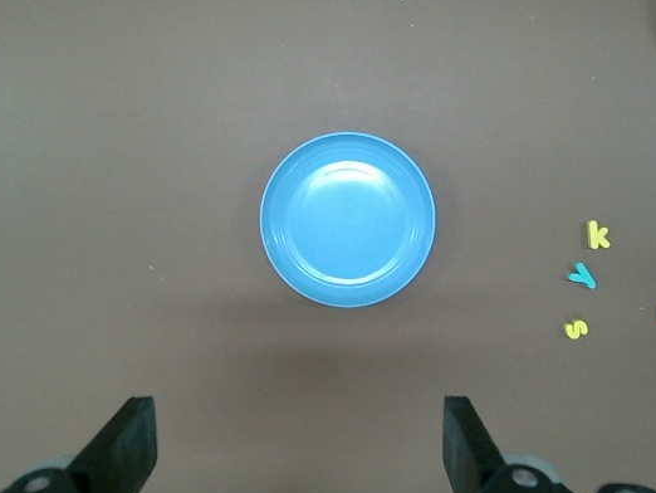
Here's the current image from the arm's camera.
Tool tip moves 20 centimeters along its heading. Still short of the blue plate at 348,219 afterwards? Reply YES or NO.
YES

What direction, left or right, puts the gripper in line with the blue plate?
right

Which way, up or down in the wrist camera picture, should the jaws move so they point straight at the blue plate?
up

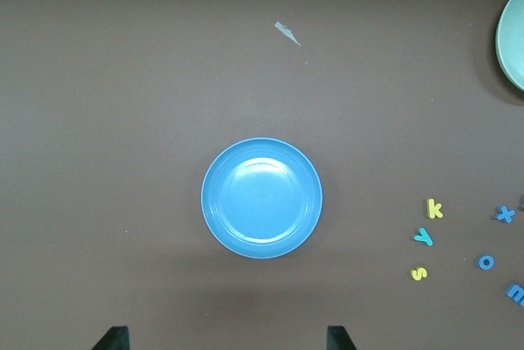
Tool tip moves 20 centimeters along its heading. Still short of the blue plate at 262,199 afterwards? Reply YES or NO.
YES

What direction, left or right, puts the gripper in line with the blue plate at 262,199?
right

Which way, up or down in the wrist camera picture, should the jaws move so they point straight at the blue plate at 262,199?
up

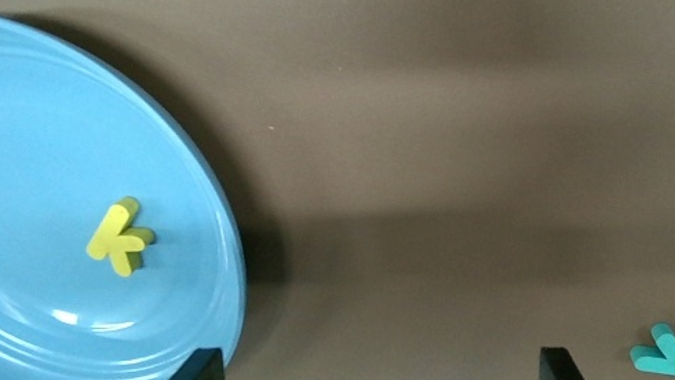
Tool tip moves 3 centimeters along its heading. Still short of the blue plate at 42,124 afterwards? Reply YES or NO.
YES

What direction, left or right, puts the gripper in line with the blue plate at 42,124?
left

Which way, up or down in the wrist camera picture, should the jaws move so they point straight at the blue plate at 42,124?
up

